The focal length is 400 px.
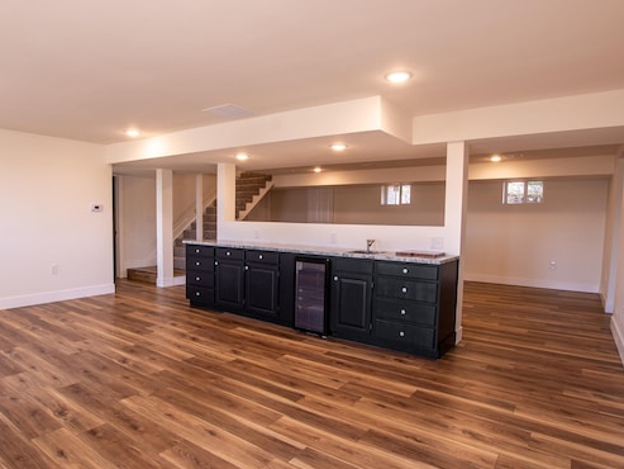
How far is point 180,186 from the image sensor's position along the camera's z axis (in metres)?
8.90

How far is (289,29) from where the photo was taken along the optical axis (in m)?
2.21

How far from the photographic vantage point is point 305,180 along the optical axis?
827cm

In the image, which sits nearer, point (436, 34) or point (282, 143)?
point (436, 34)

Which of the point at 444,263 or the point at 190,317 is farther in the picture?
the point at 190,317

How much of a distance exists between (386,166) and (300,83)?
4403mm

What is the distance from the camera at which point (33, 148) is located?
17.1 feet

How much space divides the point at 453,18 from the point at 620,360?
3.50 meters

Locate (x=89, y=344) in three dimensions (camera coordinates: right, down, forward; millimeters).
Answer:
(-2194, 1076, 3813)

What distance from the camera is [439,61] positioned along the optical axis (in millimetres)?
2681

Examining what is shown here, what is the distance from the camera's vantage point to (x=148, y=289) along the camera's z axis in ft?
21.6

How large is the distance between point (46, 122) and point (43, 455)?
3846 millimetres

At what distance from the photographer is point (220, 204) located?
5747 mm

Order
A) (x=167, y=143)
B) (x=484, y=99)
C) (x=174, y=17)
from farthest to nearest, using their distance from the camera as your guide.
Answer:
(x=167, y=143)
(x=484, y=99)
(x=174, y=17)

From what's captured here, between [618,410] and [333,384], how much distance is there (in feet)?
6.37

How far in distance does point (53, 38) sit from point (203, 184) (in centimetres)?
628

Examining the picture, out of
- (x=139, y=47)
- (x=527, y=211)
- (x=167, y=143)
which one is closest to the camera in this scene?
(x=139, y=47)

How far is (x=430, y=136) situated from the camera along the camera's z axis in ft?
13.4

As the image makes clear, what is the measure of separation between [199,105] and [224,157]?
154cm

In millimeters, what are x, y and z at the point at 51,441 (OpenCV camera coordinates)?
(-1489, 1180, 2202)

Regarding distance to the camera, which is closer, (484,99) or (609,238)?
(484,99)

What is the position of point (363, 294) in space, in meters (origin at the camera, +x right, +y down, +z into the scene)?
(0.51, 0.60, 3.97)

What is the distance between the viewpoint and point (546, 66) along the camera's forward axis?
9.00 ft
